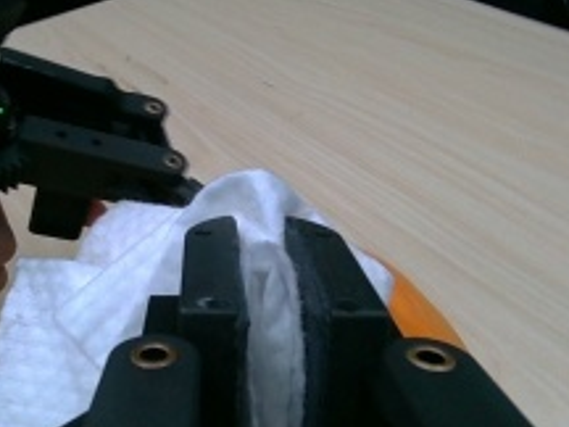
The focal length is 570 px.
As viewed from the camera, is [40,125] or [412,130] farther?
[412,130]

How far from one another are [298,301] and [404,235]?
0.242m

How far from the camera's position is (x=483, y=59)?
19.05 inches

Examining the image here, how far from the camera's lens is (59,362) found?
10.0 centimetres

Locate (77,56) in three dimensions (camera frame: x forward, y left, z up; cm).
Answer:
(45.7, 17.1, 13.0)

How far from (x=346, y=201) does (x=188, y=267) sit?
0.263 metres

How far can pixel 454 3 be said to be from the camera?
1.850 ft

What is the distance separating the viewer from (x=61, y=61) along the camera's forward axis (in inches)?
17.62

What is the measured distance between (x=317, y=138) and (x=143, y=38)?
20.2 cm

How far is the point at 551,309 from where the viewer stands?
0.291 m

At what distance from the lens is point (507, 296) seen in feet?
0.970

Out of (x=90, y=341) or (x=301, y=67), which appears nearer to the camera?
(x=90, y=341)

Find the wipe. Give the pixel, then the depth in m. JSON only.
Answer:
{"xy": [38, 328], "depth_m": 0.105}

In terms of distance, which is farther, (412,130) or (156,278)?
(412,130)

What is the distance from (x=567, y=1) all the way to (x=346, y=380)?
5.742 feet

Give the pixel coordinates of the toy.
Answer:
(422, 307)

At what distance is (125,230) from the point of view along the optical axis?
13.0 cm

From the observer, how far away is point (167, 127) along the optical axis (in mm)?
386

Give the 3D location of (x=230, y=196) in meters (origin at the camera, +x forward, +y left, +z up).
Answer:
(0.122, 0.012, 0.004)
